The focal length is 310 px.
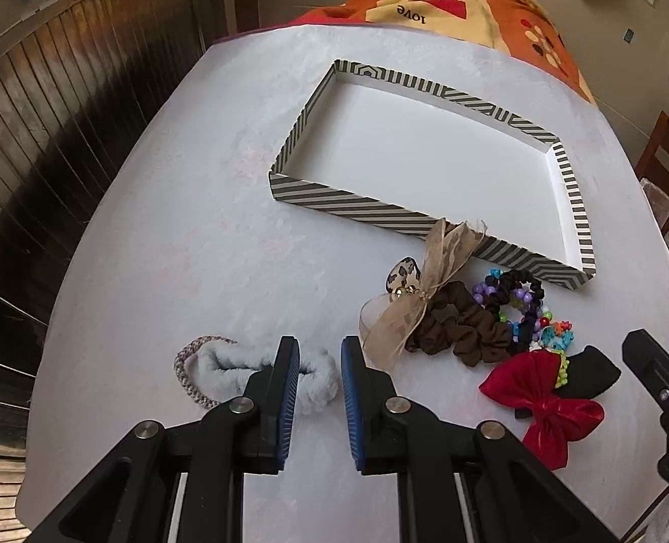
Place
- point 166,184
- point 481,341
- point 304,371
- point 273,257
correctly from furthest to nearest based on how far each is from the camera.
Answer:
point 166,184 → point 273,257 → point 481,341 → point 304,371

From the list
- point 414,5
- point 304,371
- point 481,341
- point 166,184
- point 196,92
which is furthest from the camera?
point 414,5

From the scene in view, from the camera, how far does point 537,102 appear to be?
37.7 centimetres

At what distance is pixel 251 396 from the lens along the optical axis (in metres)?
0.086

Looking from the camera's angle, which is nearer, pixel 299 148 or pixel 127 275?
pixel 127 275

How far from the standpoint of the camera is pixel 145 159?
28.5 cm

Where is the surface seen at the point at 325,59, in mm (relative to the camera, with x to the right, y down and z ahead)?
(-10, -301, 368)

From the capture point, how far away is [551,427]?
17.0cm

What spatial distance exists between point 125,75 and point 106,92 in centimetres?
5.3

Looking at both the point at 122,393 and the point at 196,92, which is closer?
the point at 122,393

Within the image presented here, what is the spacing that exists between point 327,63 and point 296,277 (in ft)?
1.059

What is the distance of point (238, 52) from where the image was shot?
1.240 ft

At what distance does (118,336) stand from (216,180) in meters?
0.173

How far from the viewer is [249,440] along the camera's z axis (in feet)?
0.227

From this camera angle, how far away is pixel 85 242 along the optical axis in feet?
0.765

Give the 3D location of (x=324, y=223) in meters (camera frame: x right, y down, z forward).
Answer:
(-0.009, -0.042, 0.268)

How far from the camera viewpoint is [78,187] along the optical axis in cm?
31.3

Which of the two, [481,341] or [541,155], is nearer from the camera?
[481,341]

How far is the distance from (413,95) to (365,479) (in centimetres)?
42.7

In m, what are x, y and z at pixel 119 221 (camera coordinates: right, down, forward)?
(-0.209, -0.048, 0.248)

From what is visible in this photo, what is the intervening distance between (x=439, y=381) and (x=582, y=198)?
14.32 inches

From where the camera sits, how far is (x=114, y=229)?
0.799 feet

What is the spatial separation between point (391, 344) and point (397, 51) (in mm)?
417
